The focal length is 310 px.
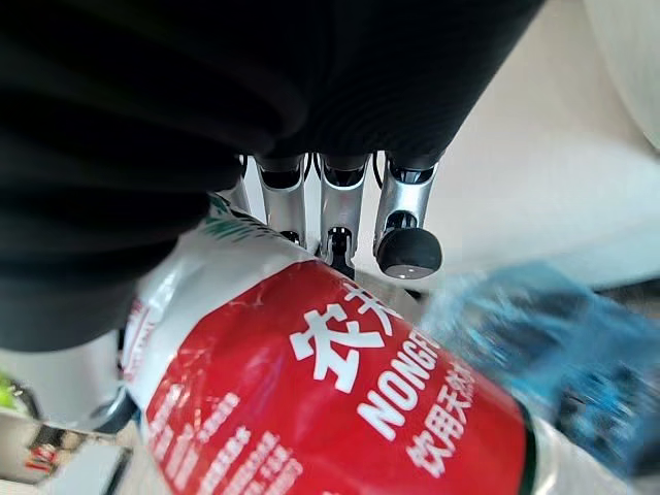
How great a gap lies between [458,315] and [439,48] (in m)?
0.45

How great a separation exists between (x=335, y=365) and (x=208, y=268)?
39mm

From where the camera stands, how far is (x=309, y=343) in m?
0.07

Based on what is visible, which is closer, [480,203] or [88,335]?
[88,335]

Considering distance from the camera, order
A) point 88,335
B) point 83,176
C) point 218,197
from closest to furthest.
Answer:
point 83,176, point 88,335, point 218,197

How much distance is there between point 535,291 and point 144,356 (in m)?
0.45

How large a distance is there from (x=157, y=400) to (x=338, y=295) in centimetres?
4.8

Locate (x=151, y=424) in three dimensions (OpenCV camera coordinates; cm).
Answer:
(-3.9, 3.8, 7.1)

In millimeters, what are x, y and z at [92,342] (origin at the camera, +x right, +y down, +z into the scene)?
(-52, 19, 71)

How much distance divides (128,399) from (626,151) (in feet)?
1.27

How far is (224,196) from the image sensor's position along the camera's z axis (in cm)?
10.6

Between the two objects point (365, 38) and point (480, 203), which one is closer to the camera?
point (365, 38)

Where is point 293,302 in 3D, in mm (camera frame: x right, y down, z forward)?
(-7, 11, 78)

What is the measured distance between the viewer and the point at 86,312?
0.209 ft

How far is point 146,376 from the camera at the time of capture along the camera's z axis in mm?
72

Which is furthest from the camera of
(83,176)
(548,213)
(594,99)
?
(548,213)

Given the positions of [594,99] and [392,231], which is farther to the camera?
[594,99]

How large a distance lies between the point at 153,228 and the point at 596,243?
1.410 feet

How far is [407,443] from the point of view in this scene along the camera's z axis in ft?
0.20

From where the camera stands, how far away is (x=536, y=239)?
35.7 cm

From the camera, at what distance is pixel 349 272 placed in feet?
0.50

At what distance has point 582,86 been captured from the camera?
0.25 metres

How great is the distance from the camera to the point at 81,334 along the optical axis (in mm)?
67
